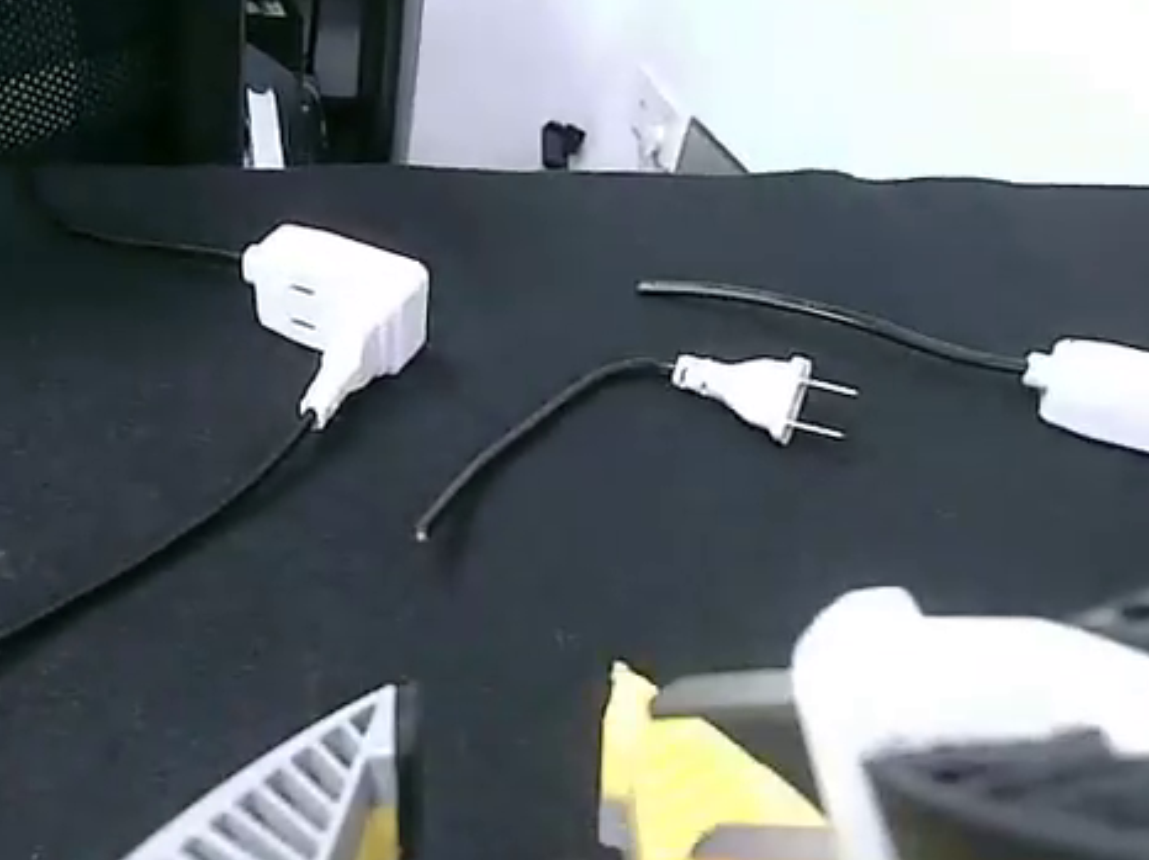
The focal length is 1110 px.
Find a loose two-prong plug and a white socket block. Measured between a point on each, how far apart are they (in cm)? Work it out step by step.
Loose two-prong plug: pixel (758, 390), depth ≈ 32.0 cm
White socket block: pixel (1132, 395), depth ≈ 33.3 cm
Difference across the image ≈ 11.4 cm
Depth difference = 33.3 - 32.0 = 1.3 cm
Distance = √(difference across the image² + depth difference²) = √(11.4² + 1.3²) = 11.5 cm
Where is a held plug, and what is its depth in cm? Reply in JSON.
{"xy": [943, 678], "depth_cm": 7.2}
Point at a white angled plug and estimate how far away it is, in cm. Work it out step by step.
Position in the image: (339, 294)
Opposite edges: (279, 337), (427, 270)
Span in pixels = √((427 - 279)² + (337 - 270)²) = 162 px
Actual span ≈ 4.8 cm
Depth = focal length × actual span / span in pixels = 1110 × 4.8 / 162 = 32.9 cm
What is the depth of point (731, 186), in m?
0.44
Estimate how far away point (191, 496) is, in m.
0.27
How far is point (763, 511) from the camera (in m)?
0.30
